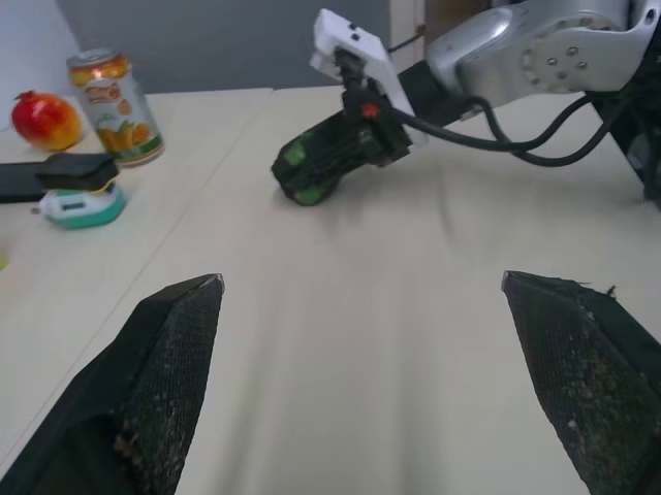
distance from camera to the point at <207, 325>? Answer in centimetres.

Maybe 9.2cm.

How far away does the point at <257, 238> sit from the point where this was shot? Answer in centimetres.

That's 33.1cm.

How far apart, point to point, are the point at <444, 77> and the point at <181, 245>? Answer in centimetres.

Looks like 24.2cm.

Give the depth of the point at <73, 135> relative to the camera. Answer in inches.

The depth is 20.0in.

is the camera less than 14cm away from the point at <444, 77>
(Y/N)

N.

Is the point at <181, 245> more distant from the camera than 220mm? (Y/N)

Y.

